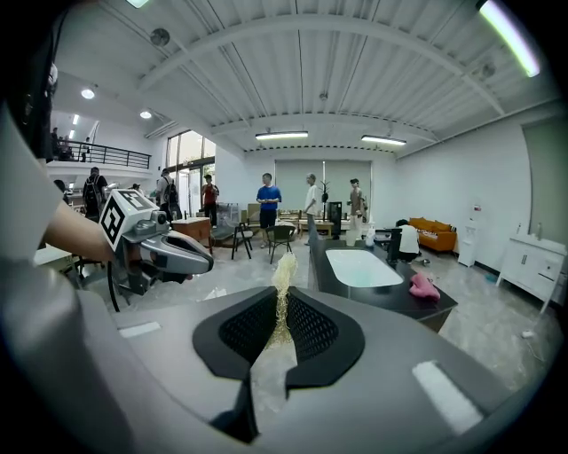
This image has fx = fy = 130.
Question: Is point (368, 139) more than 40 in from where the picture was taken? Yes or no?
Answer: Yes.

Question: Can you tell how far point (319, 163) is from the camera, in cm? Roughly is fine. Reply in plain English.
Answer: From where the picture was taken, point (319, 163) is about 442 cm away.

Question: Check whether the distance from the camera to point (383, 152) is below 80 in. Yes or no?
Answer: No.

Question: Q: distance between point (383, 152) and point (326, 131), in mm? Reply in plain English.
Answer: distance from point (383, 152) to point (326, 131) is roughly 2576 mm

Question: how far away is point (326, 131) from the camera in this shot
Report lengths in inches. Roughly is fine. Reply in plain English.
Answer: Seen from the camera, point (326, 131) lies at a depth of 120 in.

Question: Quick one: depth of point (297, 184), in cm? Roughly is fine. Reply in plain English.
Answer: The distance between the lens and point (297, 184) is 465 cm.

